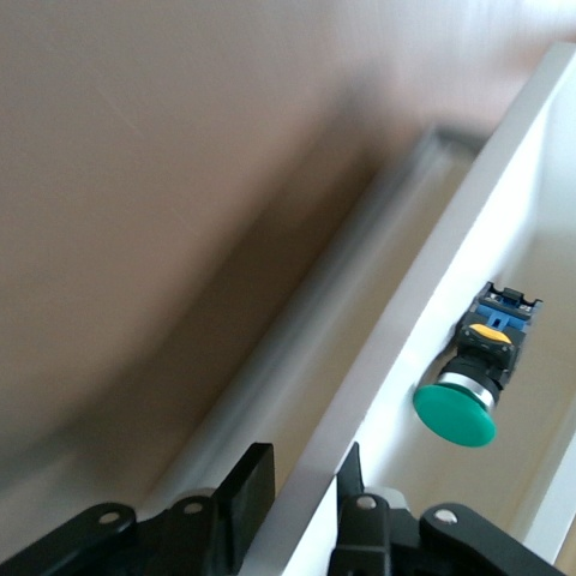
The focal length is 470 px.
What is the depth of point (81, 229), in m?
0.14
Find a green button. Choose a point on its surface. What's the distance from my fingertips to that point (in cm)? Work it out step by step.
Where the fingertips would meet: pixel (300, 469), depth ≈ 16.4 cm
Green button: pixel (448, 408), depth ≈ 20.2 cm
Forward = object depth − fingertip depth = 20.2 − 16.4 = 3.8 cm
Right of the fingertips ≈ 6.2 cm
Down from the fingertips ≈ -1.2 cm
Straight-line distance = √(forward² + right² + down²) = √(3.8² + 6.2² + (-1.2)²) = 7.4 cm
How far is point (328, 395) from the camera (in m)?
0.24
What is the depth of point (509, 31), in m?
0.33
